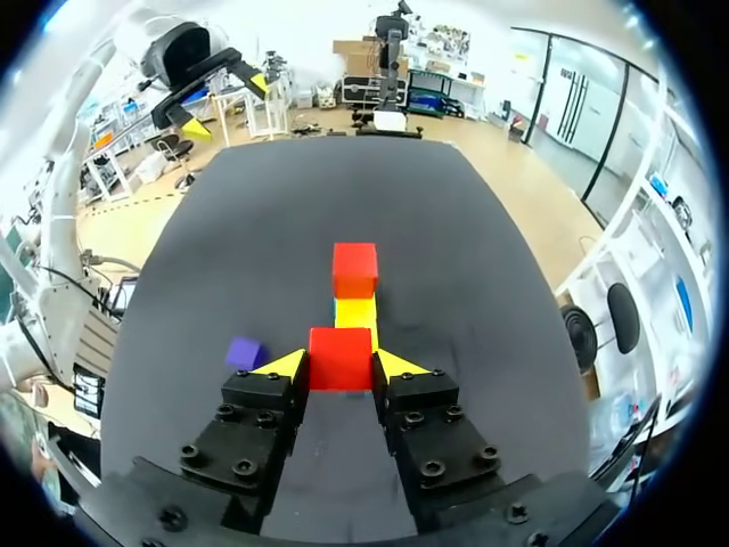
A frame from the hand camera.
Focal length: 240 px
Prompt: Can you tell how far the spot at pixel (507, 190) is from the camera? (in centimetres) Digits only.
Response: 188.9

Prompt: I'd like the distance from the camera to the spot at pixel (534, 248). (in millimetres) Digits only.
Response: 1412

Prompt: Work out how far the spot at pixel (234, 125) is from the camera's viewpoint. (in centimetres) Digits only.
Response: 305.2

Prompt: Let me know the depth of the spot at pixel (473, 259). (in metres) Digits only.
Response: 0.325

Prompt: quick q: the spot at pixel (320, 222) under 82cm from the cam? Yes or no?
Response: Yes

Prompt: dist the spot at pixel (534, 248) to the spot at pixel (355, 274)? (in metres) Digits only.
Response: 1.869

